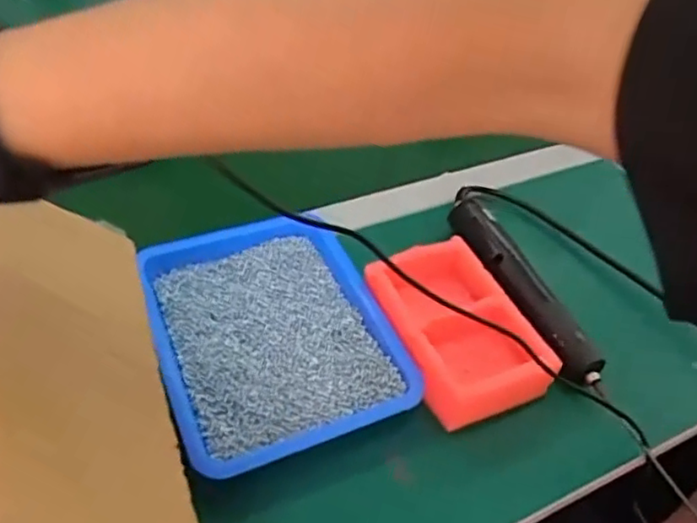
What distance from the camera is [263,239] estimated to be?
1.916 ft

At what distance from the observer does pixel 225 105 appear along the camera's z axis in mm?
221

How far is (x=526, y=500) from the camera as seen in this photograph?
458 mm

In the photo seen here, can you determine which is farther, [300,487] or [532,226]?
[532,226]

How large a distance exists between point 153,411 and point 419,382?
8.06 inches

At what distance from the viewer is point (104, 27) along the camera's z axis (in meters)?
0.207

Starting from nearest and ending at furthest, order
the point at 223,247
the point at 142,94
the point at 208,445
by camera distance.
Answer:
the point at 142,94, the point at 208,445, the point at 223,247

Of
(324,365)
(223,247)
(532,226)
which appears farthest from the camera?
(532,226)

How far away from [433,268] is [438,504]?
7.50 inches

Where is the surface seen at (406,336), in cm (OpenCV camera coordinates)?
(4.5, 5.8, 49.8)

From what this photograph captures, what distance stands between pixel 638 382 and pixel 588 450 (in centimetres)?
23.3

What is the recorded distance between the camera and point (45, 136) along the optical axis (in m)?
0.215

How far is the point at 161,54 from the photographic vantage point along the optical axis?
0.697 feet

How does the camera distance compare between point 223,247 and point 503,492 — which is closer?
point 503,492

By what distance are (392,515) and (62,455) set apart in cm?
24.7

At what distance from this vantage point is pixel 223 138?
229 millimetres

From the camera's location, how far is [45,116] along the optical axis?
0.212 metres

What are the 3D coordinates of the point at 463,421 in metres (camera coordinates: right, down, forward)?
(0.085, 0.118, 0.473)

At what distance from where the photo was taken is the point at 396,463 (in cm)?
45.0

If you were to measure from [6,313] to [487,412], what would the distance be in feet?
1.072

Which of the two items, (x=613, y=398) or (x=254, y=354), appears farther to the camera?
(x=613, y=398)

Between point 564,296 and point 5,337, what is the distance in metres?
0.546

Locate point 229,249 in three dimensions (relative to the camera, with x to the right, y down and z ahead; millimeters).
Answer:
(-105, -11, 569)
